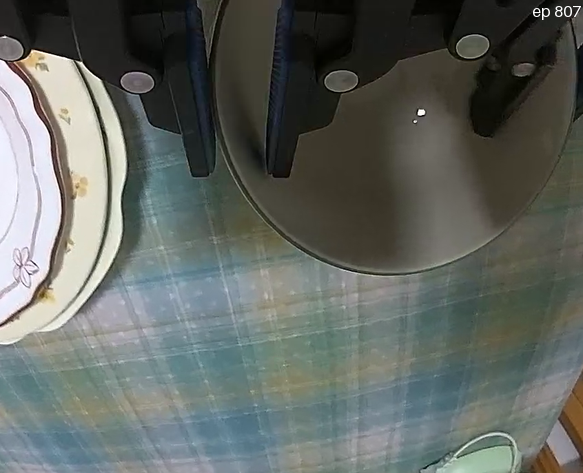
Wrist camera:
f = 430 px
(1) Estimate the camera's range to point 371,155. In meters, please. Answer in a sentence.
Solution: Measured from the camera, point 371,155 is 0.15 m away.
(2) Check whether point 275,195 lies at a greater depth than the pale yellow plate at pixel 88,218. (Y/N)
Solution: N
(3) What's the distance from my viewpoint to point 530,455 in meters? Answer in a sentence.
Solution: The photo places point 530,455 at a depth of 0.43 m.
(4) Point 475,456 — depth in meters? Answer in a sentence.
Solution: Point 475,456 appears at a camera distance of 0.39 m.
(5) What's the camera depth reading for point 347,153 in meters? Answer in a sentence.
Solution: In this image, the depth of point 347,153 is roughly 0.15 m.
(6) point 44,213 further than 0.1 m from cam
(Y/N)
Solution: Y
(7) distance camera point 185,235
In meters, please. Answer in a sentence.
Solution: The distance from the camera to point 185,235 is 0.24 m.
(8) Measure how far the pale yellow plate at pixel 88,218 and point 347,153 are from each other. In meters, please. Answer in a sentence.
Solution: The vector from the pale yellow plate at pixel 88,218 to point 347,153 has a length of 0.12 m.
